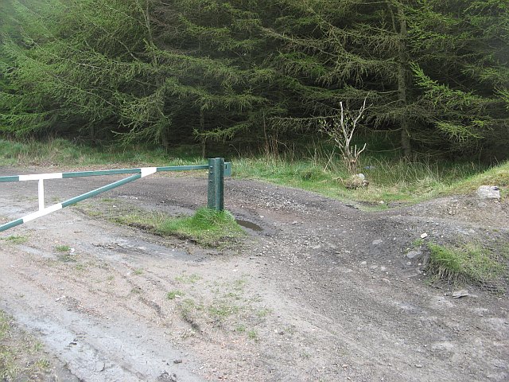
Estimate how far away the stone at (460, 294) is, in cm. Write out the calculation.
Edge pixels: (452, 295), (468, 292)
Actual size ≈ 15.2 cm
Apparent size = √((468 − 452)² + (295 − 292)²) = 16 px
Focal length ≈ 470 px
Distance from the camera = focal length × actual size ÷ apparent size = 470 × 15.2 ÷ 16 = 446.5 cm
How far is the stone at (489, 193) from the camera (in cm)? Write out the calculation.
Edge pixels: (475, 192), (500, 192)
Actual size ≈ 34.0 cm
Apparent size = 500 − 475 = 25 px
Distance from the camera = focal length × actual size ÷ apparent size = 470 × 34.0 ÷ 25 = 639.2 cm
